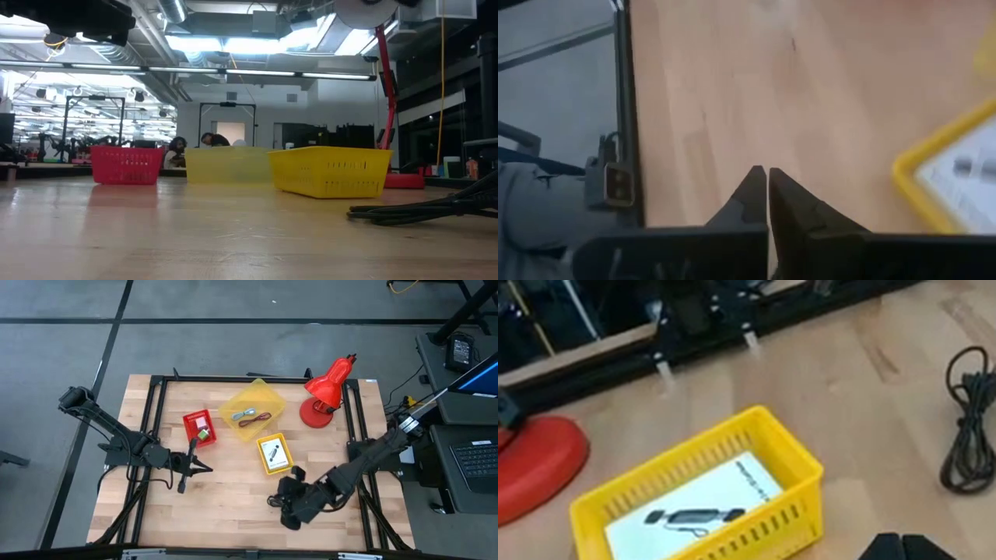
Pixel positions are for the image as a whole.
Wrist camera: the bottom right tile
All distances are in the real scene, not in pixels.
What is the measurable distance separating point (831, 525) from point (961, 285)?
0.376 metres

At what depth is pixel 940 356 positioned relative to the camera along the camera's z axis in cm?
51.3

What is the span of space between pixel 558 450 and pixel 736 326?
242 mm

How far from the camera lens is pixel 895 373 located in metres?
0.516

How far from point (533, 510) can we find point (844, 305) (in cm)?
39.9

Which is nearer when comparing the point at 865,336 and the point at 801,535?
the point at 801,535

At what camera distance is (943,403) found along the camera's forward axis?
1.477 feet

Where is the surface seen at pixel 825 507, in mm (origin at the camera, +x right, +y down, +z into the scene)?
(57, 63, 399)

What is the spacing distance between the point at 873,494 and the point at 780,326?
339mm

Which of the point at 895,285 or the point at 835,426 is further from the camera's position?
the point at 895,285

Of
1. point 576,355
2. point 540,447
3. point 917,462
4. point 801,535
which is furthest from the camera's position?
point 576,355

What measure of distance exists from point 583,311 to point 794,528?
2.508ft

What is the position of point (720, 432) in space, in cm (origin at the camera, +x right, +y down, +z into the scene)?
(-1.8, 1.0, 43.0)

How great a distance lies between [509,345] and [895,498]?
2.363 metres

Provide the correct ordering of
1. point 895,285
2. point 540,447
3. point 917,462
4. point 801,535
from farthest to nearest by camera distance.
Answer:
point 895,285, point 540,447, point 917,462, point 801,535

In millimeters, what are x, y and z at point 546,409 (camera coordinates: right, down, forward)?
(-234, -11, 719)

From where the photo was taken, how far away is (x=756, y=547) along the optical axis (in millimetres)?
349

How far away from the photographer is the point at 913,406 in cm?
46.3

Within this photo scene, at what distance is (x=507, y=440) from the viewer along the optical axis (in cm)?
59.5

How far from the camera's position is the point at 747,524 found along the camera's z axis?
0.338 metres

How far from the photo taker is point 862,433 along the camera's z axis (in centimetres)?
45.7

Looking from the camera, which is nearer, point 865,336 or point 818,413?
point 818,413

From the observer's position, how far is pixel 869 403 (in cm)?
48.8
